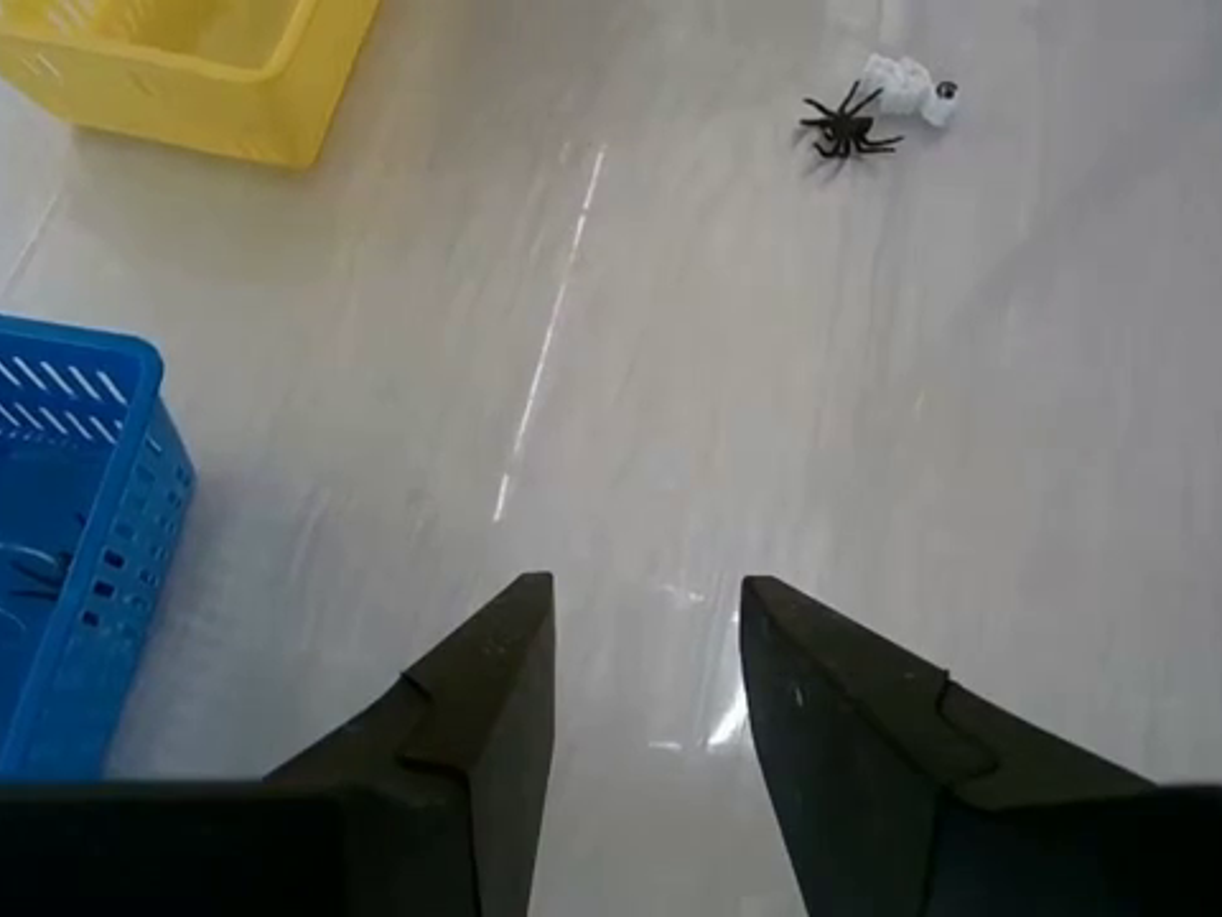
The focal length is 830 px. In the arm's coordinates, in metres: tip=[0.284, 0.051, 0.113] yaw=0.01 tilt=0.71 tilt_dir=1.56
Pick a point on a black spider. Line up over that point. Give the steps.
Black spider: at (841, 126)
Where the gripper would land: (607, 697)
Offset right in the picture ≈ 0.082 m
Offset up in the picture ≈ 0.185 m
Picture right, in the arm's axes = (cos(yaw), sin(yaw)) = (cos(0.01), sin(0.01)) = (1.000, 0.010)
Picture up, in the arm's axes = (-sin(yaw), cos(yaw)) = (-0.010, 1.000)
Move = offset right × picture right + offset up × picture up = 0.082 × (1.000, 0.010) + 0.185 × (-0.010, 1.000) = (0.080, 0.186) m
Goal = tip + move = (0.284, 0.051) + (0.080, 0.186) = (0.364, 0.237) m
Length of the move = √(0.080² + 0.186²) = 0.202 m
Lined up to begin with (within 0.02 m)? 0.202 ≥ 0.02, so no
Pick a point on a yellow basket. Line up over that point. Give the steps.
Yellow basket: at (202, 75)
Where the gripper would land: (607, 697)
Offset right in the picture ≈ -0.108 m
Offset up in the picture ≈ 0.153 m
Picture right, in the arm's axes = (cos(yaw), sin(yaw)) = (cos(0.01), sin(0.01)) = (1.000, 0.010)
Picture up, in the arm's axes = (-sin(yaw), cos(yaw)) = (-0.010, 1.000)
Move = offset right × picture right + offset up × picture up = -0.108 × (1.000, 0.010) + 0.153 × (-0.010, 1.000) = (-0.110, 0.152) m
Goal = tip + move = (0.284, 0.051) + (-0.110, 0.152) = (0.174, 0.203) m
Length of the move = √((-0.110)² + 0.152²) = 0.188 m
Lined up to begin with (within 0.02 m)? 0.188 ≥ 0.02, so no
